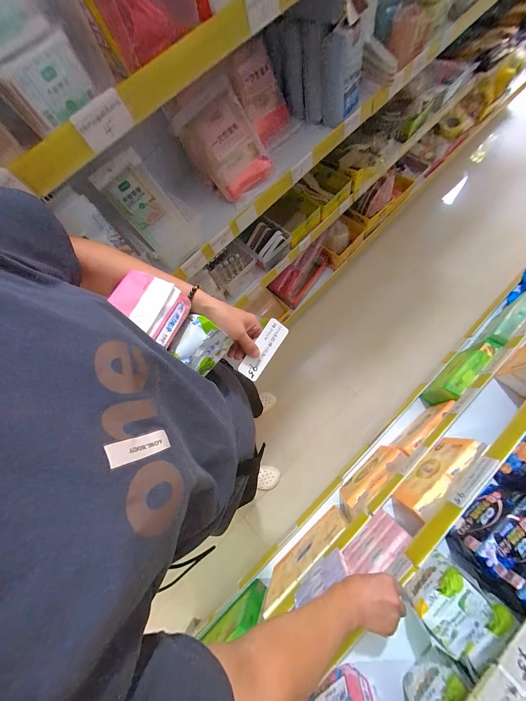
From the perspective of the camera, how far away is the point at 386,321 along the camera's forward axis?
2098mm

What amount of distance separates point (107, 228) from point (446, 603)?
36.80 inches

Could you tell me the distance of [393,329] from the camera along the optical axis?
6.788ft

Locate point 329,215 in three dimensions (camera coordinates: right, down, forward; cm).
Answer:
(27.7, -56.7, 103.7)

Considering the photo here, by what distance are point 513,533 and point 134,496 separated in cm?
55.7

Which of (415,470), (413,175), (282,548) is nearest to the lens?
(415,470)

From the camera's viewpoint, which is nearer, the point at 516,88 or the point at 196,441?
the point at 196,441

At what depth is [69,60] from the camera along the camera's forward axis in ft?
1.039

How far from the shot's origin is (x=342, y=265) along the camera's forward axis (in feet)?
4.598

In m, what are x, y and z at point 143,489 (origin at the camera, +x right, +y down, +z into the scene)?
(-0.085, 0.099, 0.176)

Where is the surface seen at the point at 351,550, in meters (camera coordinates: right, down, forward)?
(0.246, 0.558, 0.690)

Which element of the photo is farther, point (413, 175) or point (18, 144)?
point (413, 175)

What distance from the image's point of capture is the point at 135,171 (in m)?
0.592

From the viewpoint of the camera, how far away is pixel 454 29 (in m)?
0.886

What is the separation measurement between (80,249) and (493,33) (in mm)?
2267

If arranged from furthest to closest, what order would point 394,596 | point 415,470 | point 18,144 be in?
1. point 415,470
2. point 394,596
3. point 18,144

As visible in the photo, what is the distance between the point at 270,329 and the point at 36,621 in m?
0.369

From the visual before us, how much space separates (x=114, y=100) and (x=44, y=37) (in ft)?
0.252

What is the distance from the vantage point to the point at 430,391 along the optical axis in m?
1.072

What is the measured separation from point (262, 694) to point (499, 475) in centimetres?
52.0

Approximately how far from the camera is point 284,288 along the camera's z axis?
1.261m

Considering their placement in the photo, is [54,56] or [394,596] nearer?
[54,56]

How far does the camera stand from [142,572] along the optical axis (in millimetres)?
164
